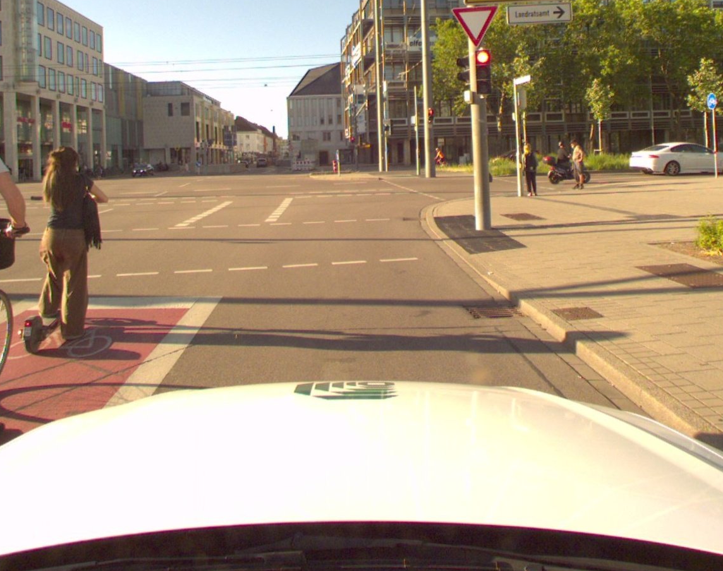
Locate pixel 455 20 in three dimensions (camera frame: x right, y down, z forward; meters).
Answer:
(1.76, -4.79, 10.69)

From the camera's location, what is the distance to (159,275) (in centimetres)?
775

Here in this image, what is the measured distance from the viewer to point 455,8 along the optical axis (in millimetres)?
10605

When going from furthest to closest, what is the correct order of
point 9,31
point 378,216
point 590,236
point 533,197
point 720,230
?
point 9,31
point 533,197
point 378,216
point 590,236
point 720,230

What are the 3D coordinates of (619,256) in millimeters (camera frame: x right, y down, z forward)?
(3285, -391, 8072)

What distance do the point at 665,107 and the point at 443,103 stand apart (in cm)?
2579

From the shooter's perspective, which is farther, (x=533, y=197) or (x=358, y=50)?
(x=358, y=50)

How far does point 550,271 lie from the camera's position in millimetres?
7491

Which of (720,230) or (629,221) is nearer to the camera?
(720,230)

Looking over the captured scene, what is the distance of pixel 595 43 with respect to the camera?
6015 centimetres

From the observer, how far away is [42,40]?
209 ft

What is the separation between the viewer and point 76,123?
7385 centimetres

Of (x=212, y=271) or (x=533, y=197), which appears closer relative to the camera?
(x=212, y=271)

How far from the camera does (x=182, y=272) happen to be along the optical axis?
792 centimetres

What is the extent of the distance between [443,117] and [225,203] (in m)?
49.8

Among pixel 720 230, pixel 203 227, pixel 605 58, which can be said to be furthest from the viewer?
pixel 605 58

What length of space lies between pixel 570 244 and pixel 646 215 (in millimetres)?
4036

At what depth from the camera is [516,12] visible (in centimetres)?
1043

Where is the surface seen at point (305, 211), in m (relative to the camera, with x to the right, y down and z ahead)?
(-1.41, -1.81, 15.34)

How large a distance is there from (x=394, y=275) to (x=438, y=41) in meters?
55.8

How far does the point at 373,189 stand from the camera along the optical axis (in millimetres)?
23241

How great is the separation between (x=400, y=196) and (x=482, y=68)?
40839 mm

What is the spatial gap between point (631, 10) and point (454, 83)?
16923 millimetres
